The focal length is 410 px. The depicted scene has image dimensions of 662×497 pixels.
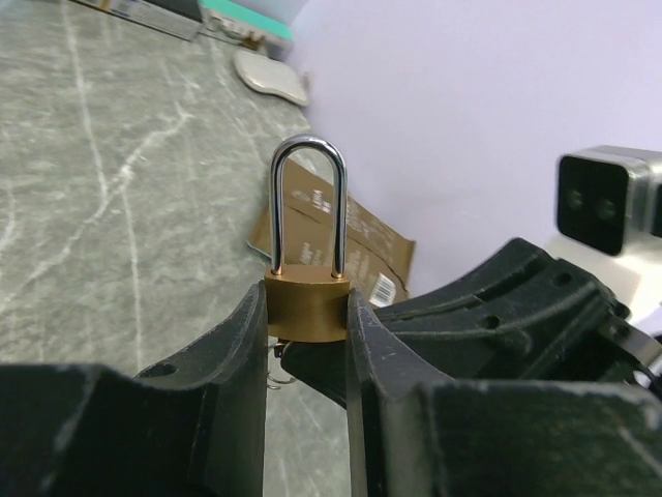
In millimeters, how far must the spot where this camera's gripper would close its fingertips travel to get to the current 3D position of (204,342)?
60

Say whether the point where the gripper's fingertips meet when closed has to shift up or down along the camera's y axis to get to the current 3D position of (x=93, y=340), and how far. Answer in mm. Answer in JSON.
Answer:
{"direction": "down", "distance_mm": 59}

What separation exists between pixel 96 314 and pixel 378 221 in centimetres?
45.3

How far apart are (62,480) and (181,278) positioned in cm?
41.6

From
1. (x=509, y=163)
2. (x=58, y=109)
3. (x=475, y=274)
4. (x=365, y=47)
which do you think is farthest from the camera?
(x=365, y=47)

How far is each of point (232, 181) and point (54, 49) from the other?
243mm

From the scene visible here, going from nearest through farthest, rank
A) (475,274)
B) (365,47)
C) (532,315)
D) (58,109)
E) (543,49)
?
(532,315) < (475,274) < (58,109) < (543,49) < (365,47)

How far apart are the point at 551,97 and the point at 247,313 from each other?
58.6 cm

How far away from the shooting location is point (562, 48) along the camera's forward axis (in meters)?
0.526

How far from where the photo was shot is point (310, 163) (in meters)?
0.680

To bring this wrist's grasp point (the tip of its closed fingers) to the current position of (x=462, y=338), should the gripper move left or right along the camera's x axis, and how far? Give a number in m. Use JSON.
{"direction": "right", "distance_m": 0.057}

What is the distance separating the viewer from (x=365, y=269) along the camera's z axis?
1.886 ft

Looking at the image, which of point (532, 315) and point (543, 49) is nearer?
point (532, 315)

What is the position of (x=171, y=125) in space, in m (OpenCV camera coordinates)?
(-0.203, -0.160, 0.515)

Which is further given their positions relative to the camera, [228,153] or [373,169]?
[373,169]

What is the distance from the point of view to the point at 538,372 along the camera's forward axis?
0.505 ft

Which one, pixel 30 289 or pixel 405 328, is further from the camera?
pixel 30 289

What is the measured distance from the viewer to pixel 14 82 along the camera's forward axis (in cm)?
40.6

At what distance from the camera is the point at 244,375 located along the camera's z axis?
8.3 centimetres

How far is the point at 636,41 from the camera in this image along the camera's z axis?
0.483 metres

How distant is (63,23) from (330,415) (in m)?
0.561

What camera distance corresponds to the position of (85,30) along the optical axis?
19.48 inches

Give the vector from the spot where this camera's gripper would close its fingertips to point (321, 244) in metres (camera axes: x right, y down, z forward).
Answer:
(-0.005, -0.026, 0.396)

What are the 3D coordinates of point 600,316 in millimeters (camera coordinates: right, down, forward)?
(102, 25, 151)

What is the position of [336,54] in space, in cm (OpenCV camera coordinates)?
(1.2, -35.0, 71.7)

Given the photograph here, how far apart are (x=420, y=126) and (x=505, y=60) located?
0.152 meters

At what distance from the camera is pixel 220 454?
6.6 centimetres
